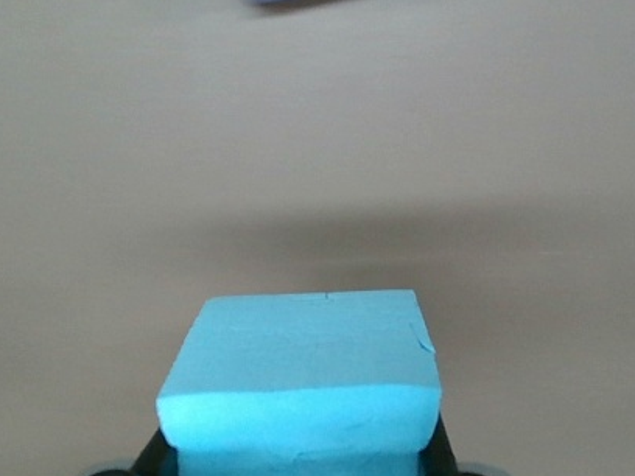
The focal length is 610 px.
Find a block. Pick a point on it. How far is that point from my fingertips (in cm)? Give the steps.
Where the fingertips would meet: pixel (306, 430), depth: about 16.4 cm
Block: pixel (299, 399), depth: about 13.0 cm
Ahead = object depth - fingertip depth = 13.0 - 16.4 = -3.4 cm
Right of the fingertips: about 0.1 cm
Down from the fingertips: about -2.0 cm
Straight-line distance = sqrt(ahead^2 + right^2 + down^2) = sqrt((-3.4)^2 + 0.1^2 + (-2.0)^2) = 3.9 cm
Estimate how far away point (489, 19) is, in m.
0.34
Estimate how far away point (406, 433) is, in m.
0.13
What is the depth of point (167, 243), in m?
0.37
